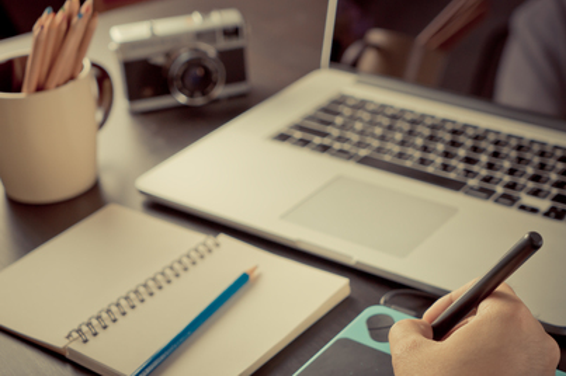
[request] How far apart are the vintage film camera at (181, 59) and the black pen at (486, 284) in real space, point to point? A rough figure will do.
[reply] Just about 41 centimeters.
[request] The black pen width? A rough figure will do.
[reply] Maybe 1 centimeter.
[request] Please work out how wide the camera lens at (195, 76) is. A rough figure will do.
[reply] The camera lens at (195, 76): about 6 centimeters.
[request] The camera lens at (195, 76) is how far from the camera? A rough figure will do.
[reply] Roughly 88 centimeters from the viewpoint.
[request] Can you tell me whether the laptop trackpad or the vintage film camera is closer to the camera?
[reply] The laptop trackpad sits closer.
